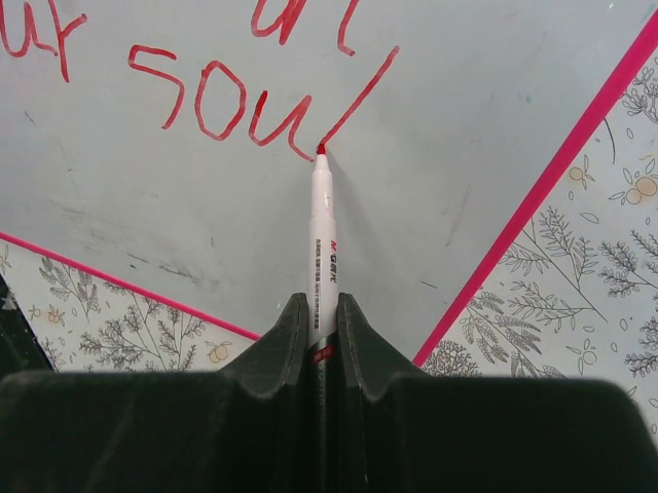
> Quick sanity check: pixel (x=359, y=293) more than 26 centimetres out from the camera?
No.
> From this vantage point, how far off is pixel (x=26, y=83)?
18.2 centimetres.
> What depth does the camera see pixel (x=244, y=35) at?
14.0 centimetres.
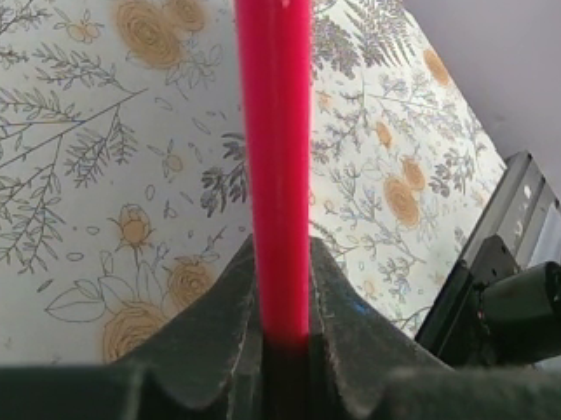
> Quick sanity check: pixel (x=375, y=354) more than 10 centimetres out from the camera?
No.
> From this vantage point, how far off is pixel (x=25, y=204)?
26.6 centimetres.
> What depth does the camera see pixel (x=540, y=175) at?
73.0 centimetres.
